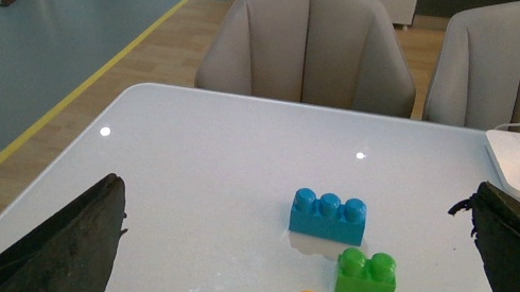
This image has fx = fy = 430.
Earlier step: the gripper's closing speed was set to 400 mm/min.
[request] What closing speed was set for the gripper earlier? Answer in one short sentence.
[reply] The gripper's closing speed was set to 400 mm/min.
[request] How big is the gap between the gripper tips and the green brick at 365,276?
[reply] 40.9 centimeters.
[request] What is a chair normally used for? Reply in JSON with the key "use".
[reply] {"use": "sitting on"}
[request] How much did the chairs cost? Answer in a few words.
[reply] Can't tell from the photo
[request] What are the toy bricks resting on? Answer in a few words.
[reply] A white tabletop
